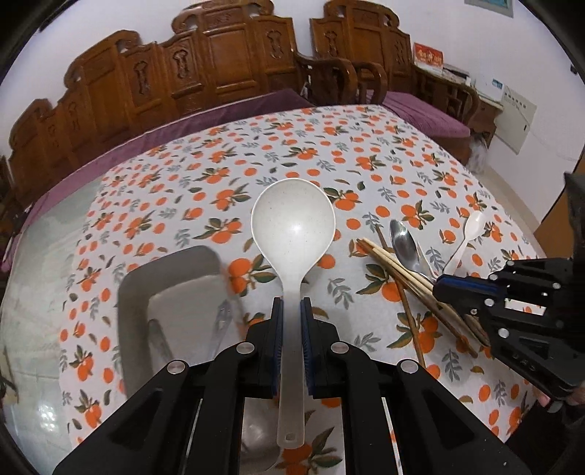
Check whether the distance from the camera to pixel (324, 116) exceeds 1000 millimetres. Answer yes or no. no
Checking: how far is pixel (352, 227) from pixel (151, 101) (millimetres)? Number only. 1194
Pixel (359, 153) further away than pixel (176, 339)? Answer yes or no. yes
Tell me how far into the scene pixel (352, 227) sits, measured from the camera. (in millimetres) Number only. 284
